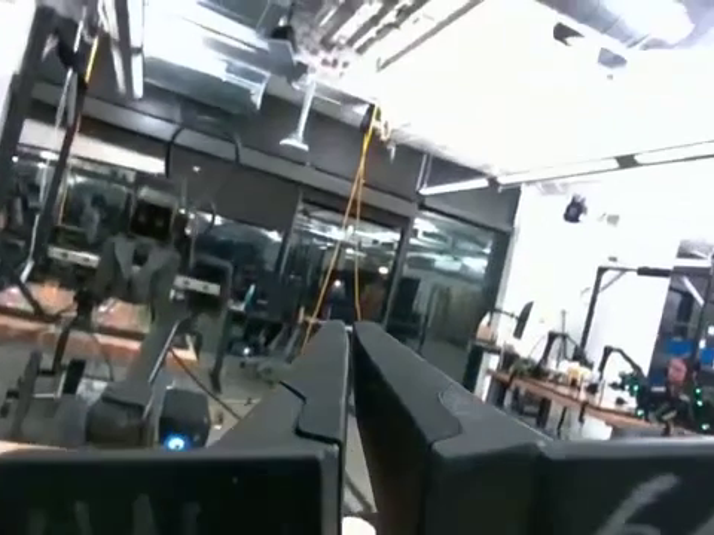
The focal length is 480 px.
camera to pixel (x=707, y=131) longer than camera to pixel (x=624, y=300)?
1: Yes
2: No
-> 2
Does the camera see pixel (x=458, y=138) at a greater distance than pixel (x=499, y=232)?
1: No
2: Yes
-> 1
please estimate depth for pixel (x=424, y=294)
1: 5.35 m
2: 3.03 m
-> 1
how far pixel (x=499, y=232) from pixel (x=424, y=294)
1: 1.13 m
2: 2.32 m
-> 1
